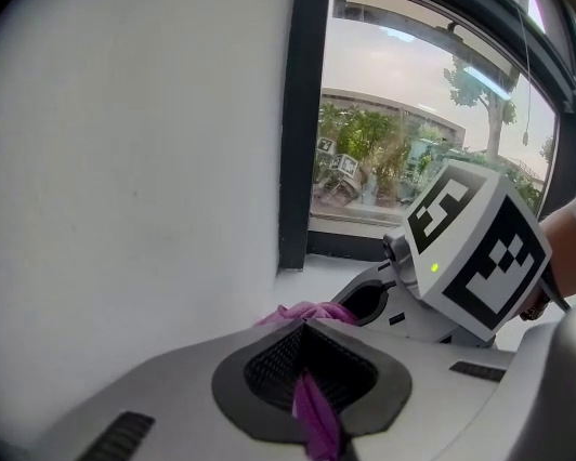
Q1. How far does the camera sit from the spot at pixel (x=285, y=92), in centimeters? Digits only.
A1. 16.4

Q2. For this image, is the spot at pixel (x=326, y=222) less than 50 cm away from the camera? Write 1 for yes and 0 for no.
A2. 1

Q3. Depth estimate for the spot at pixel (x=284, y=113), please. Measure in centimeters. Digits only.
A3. 17.4

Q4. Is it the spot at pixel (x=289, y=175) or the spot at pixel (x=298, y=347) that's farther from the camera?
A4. spot at pixel (x=289, y=175)

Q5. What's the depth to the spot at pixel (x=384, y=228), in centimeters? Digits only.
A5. 31.4

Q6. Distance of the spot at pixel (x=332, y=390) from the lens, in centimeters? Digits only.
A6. 6.7

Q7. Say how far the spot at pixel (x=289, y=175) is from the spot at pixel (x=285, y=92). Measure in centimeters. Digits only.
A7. 10.3

